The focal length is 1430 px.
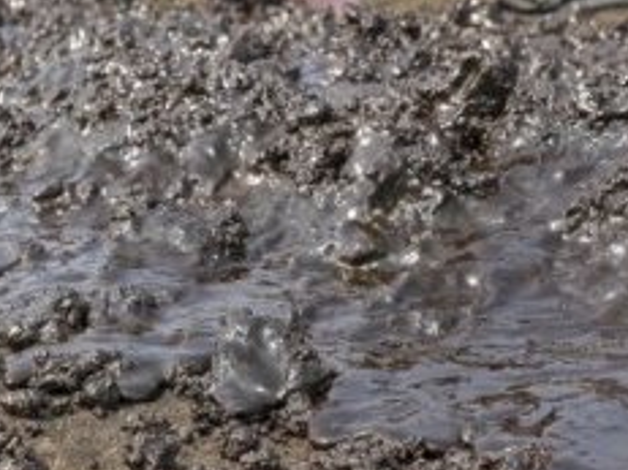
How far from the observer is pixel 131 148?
3.72 meters

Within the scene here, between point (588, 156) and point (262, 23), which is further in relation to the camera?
point (262, 23)

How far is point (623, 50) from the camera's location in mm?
4426

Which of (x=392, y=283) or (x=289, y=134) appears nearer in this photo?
(x=392, y=283)

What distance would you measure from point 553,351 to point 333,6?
312cm

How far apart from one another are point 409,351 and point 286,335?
24 centimetres

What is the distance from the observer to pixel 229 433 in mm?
2314

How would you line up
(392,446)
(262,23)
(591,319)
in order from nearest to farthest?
(392,446)
(591,319)
(262,23)

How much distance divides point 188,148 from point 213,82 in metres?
0.45

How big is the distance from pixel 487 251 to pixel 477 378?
1.97ft

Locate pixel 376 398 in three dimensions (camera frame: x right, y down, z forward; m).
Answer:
(0.11, 0.28, 2.44)

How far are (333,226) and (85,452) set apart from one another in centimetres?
112

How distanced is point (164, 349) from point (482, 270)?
2.31 ft

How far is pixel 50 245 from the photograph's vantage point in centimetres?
332

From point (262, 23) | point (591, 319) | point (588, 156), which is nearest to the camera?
point (591, 319)

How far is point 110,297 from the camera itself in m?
2.91

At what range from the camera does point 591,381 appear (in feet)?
8.07

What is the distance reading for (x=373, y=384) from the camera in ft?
8.21

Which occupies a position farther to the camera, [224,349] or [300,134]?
[300,134]

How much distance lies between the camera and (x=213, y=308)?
9.51 feet

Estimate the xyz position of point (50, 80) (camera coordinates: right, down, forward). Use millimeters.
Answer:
(-807, -478, 4465)

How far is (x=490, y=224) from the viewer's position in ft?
10.5

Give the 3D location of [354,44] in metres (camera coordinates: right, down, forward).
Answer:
(0.13, -0.60, 4.46)
